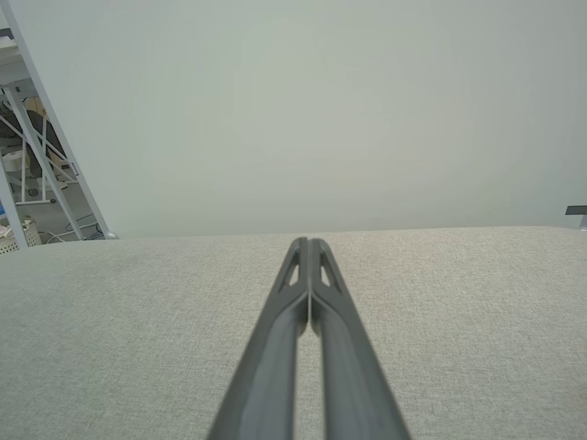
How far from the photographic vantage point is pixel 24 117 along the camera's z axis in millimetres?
1236

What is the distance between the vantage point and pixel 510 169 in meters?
0.565

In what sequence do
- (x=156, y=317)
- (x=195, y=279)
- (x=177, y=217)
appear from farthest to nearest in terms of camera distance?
1. (x=177, y=217)
2. (x=195, y=279)
3. (x=156, y=317)

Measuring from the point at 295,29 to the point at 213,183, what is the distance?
37.6 cm

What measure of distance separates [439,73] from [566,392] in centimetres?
49.8

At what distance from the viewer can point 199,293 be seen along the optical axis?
0.357 metres

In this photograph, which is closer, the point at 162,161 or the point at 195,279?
the point at 195,279

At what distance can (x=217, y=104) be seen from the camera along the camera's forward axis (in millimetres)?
629

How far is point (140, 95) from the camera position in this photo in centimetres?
65.6

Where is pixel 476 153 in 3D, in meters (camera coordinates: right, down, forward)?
(0.352, -0.128, 0.566)

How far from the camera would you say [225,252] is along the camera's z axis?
1.472 feet

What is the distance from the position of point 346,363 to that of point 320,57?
0.585 meters

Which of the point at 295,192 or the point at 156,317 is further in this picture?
the point at 295,192

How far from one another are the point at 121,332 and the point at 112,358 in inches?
1.38

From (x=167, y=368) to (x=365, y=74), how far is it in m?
0.542

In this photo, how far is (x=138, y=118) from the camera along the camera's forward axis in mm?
686

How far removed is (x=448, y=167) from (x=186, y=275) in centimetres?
52.1

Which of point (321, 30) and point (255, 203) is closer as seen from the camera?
point (321, 30)

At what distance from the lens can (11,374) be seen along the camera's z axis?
0.286 m

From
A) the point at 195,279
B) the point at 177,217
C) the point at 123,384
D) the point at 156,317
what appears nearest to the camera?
the point at 123,384

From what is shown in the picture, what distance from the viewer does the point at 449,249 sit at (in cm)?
38.3

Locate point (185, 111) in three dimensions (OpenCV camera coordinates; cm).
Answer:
(-23.4, -23.6, 65.3)

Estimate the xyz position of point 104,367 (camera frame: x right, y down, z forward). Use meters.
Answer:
(-0.177, 0.138, 0.279)
